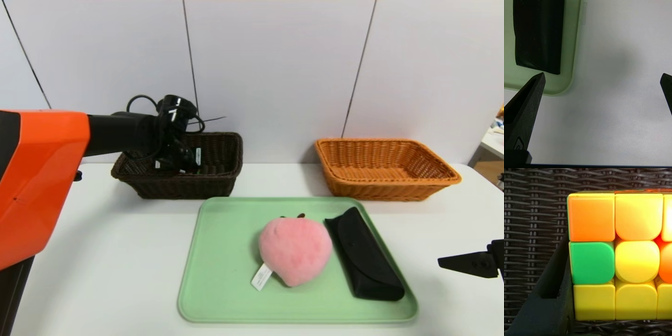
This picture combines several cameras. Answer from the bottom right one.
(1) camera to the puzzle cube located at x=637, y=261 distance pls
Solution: around 9.2 cm
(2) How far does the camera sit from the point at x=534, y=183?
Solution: around 16.4 cm
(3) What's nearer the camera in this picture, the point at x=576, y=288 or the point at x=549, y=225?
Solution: the point at x=576, y=288
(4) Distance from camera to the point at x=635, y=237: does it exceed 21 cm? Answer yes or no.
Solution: no
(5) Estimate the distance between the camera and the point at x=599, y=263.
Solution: around 9.4 cm
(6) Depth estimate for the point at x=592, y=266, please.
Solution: around 9.5 cm
